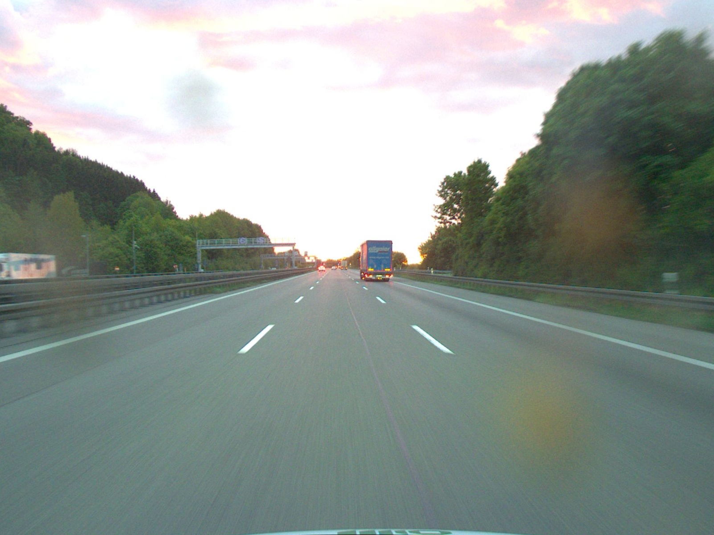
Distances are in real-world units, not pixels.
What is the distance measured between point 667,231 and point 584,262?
9.62 metres

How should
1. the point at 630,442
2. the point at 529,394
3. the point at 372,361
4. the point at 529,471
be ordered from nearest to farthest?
the point at 529,471
the point at 630,442
the point at 529,394
the point at 372,361

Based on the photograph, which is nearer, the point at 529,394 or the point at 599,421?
the point at 599,421

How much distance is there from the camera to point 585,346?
14.3 meters

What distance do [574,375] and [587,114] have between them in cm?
2512

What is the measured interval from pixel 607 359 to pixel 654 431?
560 cm

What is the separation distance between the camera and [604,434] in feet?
22.6

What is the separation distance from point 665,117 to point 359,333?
20.7m

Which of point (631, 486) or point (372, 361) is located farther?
point (372, 361)

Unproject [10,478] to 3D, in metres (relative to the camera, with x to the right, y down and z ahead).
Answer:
(-2.61, 1.51, 5.42)

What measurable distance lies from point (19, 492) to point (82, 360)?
7.85 metres

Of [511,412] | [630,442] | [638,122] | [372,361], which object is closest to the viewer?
[630,442]

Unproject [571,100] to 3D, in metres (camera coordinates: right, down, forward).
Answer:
(10.69, -7.92, 35.83)

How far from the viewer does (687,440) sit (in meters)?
6.63

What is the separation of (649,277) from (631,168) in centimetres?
457

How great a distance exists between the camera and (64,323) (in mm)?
19886

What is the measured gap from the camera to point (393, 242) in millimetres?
71845

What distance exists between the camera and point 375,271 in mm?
71666

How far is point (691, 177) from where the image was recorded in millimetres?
28435

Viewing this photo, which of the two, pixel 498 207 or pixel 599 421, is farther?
pixel 498 207

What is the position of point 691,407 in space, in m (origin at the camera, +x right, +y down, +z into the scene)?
(3.76, 1.50, 8.13)

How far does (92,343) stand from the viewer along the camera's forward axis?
15.4 metres

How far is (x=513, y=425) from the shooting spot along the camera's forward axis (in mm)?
7159
